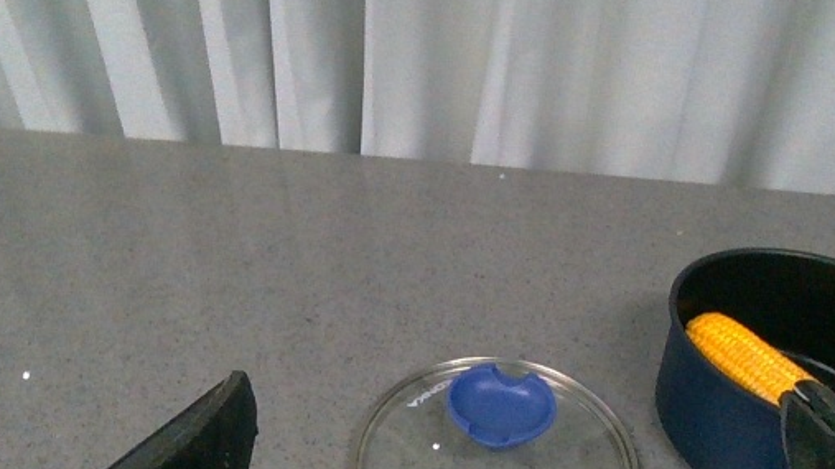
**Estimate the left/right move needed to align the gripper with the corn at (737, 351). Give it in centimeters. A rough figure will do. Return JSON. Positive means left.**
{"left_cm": -16}

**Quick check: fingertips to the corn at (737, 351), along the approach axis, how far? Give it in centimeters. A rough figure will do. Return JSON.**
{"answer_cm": 24}

